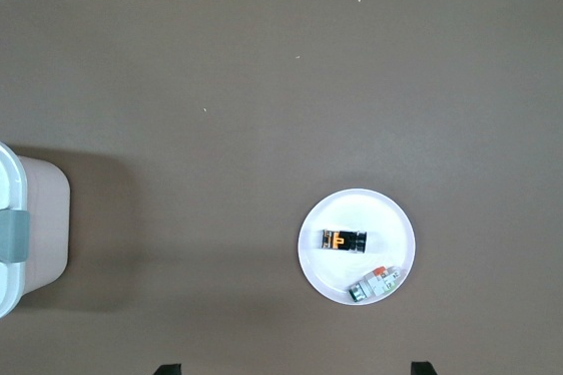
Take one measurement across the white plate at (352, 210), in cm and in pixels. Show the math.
Actual size: about 18.5 cm
Edges: (298, 246), (414, 246)
Size in pixels = 414 - 298 = 116 px
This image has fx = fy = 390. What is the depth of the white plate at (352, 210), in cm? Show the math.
Depth = focal length * actual size / size in pixels = 390 * 18.5 / 116 = 62.2 cm
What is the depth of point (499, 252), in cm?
62.9
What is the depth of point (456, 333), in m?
0.641
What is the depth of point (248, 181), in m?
0.619
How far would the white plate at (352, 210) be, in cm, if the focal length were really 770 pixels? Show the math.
Depth = focal length * actual size / size in pixels = 770 * 18.5 / 116 = 122.8 cm
